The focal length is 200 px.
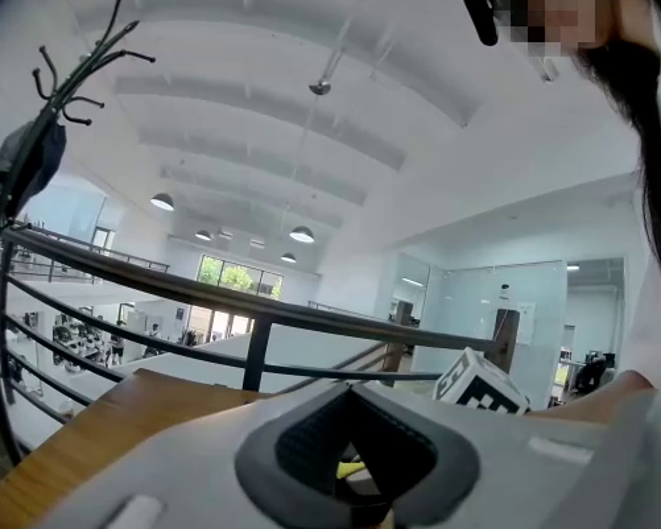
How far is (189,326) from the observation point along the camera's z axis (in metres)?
4.596

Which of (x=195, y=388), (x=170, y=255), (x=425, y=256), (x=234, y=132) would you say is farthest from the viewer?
(x=170, y=255)

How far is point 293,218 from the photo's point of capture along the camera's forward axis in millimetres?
5426

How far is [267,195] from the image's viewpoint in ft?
15.738

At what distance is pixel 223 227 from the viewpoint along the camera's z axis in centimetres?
539.7

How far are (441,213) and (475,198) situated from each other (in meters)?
0.457

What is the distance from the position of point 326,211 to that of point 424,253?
2.550 m

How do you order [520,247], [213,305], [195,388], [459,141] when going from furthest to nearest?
[520,247] → [459,141] → [213,305] → [195,388]

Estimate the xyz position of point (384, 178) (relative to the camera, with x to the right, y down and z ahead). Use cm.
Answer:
(101.8, -167.6, 365.1)

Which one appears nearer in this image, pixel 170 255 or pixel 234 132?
pixel 234 132

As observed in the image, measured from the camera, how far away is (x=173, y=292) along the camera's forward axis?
21.64 inches

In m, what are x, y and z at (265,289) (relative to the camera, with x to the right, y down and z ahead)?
(-1.808, 0.680, 5.429)

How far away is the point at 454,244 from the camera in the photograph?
3.559 m

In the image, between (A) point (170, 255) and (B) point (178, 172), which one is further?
(A) point (170, 255)

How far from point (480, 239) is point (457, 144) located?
6.190 feet

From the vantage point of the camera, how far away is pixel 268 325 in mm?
632

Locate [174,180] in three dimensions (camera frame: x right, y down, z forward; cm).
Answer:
(-393.1, -219.5, 426.7)

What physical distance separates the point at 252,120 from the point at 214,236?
11.397 ft

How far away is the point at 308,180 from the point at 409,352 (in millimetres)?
4418

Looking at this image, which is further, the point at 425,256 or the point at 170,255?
the point at 170,255

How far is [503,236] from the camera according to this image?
2.764 meters

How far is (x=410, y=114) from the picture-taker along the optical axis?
2.271m

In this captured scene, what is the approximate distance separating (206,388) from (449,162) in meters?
2.933
